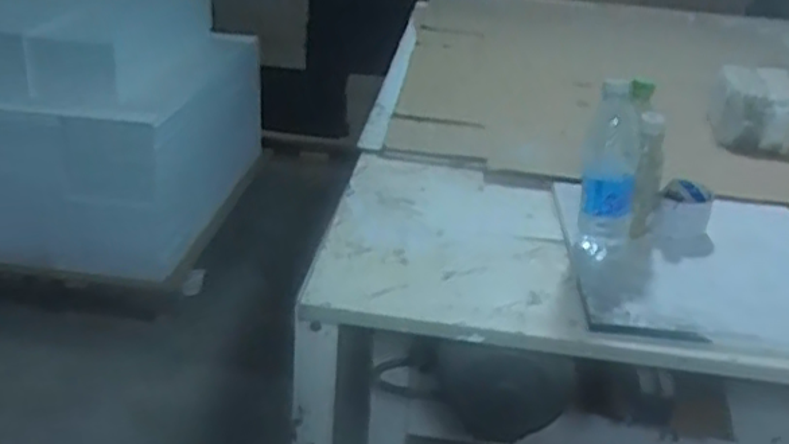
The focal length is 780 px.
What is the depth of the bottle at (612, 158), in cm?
93.8
